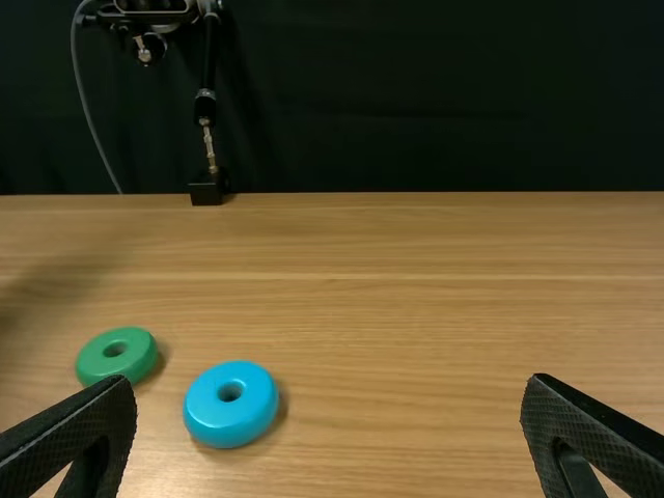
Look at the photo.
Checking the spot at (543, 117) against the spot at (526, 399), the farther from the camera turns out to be the spot at (543, 117).
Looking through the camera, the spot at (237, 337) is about 14 inches away.
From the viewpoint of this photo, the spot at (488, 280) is 16 inches away.
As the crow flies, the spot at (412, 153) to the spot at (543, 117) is 8 inches.
